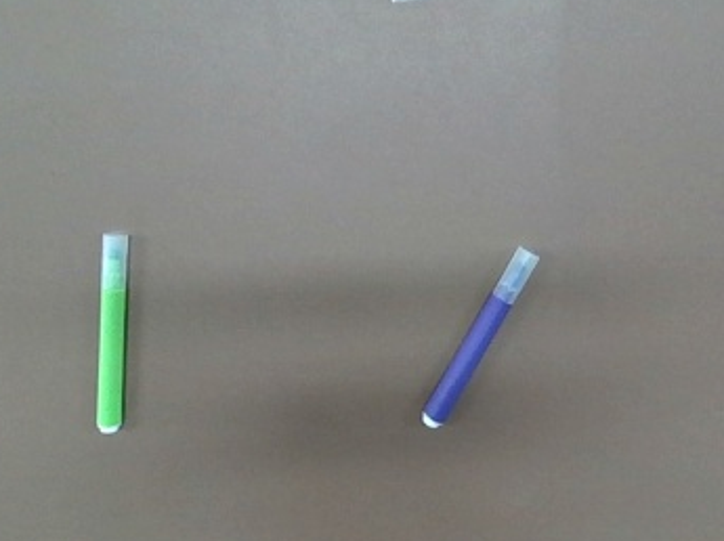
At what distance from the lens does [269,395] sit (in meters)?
0.542

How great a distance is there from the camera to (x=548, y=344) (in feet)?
1.725

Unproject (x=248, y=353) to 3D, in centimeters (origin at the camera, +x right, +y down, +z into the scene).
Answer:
(-7.3, 5.4, 53.8)

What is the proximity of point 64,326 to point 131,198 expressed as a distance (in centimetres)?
9.7

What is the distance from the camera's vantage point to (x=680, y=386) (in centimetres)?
52.6

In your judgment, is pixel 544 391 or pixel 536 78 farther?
pixel 544 391

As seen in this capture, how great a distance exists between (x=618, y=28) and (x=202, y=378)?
0.345 metres

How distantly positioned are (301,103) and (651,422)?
310 millimetres

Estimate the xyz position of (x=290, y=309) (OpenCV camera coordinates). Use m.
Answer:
(-0.045, 0.025, 0.531)

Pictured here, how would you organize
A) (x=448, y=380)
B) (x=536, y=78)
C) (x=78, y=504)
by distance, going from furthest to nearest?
(x=78, y=504) > (x=448, y=380) > (x=536, y=78)

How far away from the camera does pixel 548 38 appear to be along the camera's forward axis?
19.33 inches

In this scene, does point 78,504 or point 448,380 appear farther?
point 78,504

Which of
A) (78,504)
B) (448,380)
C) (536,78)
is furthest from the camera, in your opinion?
(78,504)

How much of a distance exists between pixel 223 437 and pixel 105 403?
79 millimetres

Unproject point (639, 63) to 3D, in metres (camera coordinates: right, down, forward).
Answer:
(0.171, -0.127, 0.491)

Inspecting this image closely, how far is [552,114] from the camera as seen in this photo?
1.637 feet

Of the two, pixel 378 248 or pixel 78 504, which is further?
pixel 78 504

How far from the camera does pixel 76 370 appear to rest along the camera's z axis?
546 millimetres

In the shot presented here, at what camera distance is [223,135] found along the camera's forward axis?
0.513 m

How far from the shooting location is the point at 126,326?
53.8cm

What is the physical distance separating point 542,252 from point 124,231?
0.874ft

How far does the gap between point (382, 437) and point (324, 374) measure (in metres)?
0.058

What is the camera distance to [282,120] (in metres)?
0.509
